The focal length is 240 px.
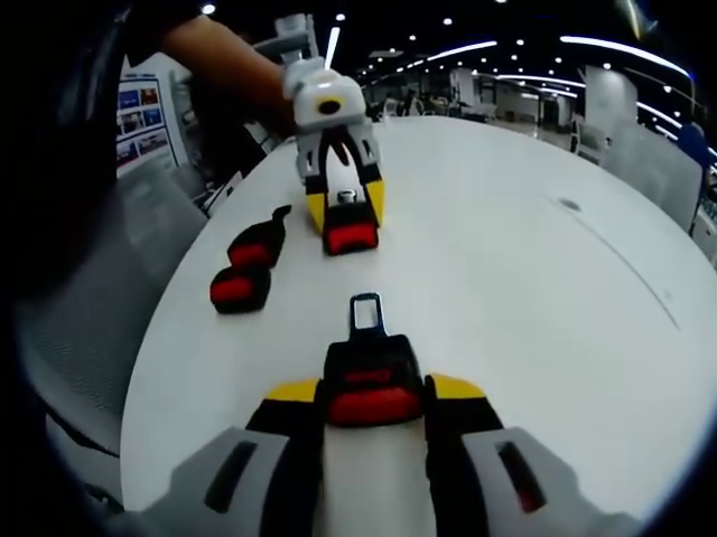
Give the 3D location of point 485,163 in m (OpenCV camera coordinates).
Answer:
(0.249, -0.232, 0.411)

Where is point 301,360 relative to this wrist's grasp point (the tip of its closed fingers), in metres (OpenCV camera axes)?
(-0.047, -0.004, 0.020)

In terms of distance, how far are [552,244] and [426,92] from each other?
639.9 cm

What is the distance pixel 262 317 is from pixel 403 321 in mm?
113

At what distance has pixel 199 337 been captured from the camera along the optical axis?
168 millimetres

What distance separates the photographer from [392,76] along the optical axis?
449.5 centimetres

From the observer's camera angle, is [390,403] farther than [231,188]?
No

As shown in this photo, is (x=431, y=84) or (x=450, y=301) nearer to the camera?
(x=450, y=301)

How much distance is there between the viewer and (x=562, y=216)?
23.8 centimetres

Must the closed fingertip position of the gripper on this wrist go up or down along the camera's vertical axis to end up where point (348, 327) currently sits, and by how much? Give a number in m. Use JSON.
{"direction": "up", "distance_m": 0.025}

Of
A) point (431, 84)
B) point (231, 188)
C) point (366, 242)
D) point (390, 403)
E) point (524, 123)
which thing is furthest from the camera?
point (431, 84)

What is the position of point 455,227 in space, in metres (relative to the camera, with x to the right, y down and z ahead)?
(0.095, -0.051, 0.239)

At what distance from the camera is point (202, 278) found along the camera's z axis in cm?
23.6

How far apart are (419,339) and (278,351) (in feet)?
0.32

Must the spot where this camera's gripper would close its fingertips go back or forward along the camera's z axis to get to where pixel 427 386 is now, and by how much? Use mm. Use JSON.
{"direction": "back", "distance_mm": 25}

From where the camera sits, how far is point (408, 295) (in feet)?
0.58

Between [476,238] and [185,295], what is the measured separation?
0.33 m

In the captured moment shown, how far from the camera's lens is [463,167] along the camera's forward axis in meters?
0.40

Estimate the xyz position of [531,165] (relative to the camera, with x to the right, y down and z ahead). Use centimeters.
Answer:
(39.1, -26.1, 41.5)

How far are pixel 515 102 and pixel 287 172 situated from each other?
20.018 ft

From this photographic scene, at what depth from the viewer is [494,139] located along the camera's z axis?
643mm

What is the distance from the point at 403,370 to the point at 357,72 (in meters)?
7.22

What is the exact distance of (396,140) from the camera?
0.66 meters

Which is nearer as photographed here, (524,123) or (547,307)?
(547,307)

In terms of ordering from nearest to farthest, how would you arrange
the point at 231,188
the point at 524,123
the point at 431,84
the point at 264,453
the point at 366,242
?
the point at 264,453 < the point at 366,242 < the point at 231,188 < the point at 524,123 < the point at 431,84

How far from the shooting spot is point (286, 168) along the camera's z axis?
572mm

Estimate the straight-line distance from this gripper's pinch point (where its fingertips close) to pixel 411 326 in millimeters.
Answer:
49
